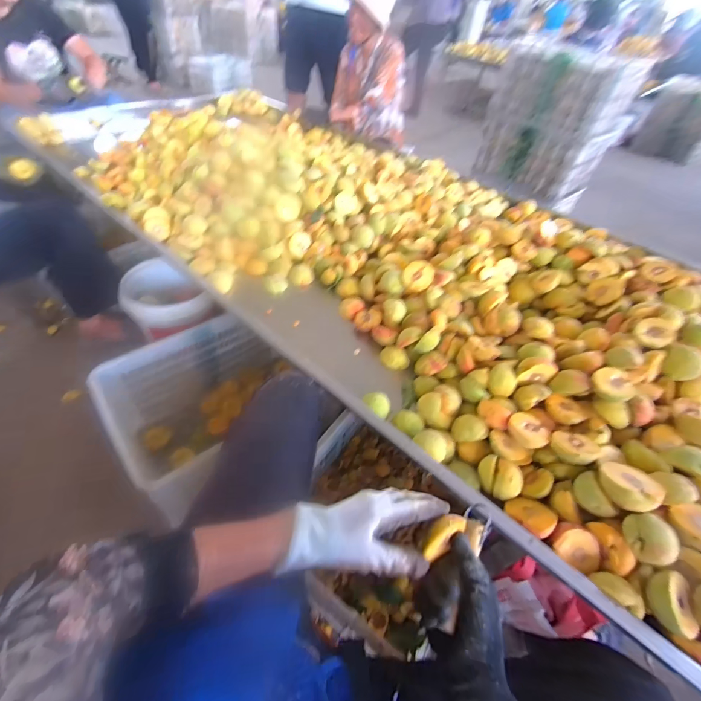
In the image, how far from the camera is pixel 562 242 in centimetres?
95.8

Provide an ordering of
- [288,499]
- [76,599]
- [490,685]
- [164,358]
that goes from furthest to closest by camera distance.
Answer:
1. [164,358]
2. [288,499]
3. [490,685]
4. [76,599]

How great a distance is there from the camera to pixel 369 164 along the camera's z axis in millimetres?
1144

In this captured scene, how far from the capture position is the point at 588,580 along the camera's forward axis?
47.0 centimetres

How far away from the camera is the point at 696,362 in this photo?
26.47 inches

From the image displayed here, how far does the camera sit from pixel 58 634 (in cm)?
23.2

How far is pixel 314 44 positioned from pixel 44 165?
5.580 ft

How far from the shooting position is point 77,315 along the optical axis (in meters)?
1.29

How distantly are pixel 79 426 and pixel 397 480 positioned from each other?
0.81 meters

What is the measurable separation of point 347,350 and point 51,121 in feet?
5.41

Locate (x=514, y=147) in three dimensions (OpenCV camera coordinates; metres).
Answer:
(0.862, -1.070, 1.849)

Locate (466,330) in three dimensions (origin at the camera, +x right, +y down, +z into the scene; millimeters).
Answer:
(239, -44, 740)

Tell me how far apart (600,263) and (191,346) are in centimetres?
106.9

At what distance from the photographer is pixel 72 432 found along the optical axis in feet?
2.93

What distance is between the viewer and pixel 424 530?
15.46 inches

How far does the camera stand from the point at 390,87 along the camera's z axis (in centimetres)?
176.2

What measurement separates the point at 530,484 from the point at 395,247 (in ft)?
2.14

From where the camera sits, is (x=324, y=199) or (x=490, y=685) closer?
(x=490, y=685)

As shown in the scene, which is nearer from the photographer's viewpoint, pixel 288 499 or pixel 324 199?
pixel 288 499

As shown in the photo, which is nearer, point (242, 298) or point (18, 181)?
point (242, 298)

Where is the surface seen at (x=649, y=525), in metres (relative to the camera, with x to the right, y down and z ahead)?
(0.390, 0.226, 0.488)

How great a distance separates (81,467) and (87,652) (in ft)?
2.77

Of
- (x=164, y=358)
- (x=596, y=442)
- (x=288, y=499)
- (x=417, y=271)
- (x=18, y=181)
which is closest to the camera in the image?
(x=288, y=499)
